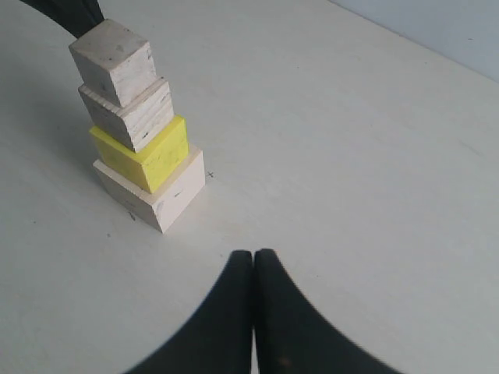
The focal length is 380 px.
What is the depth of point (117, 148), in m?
0.336
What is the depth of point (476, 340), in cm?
40.8
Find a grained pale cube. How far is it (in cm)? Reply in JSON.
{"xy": [113, 58], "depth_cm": 26.8}
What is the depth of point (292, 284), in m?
0.094
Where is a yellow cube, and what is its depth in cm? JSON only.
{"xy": [146, 167], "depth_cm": 34.2}
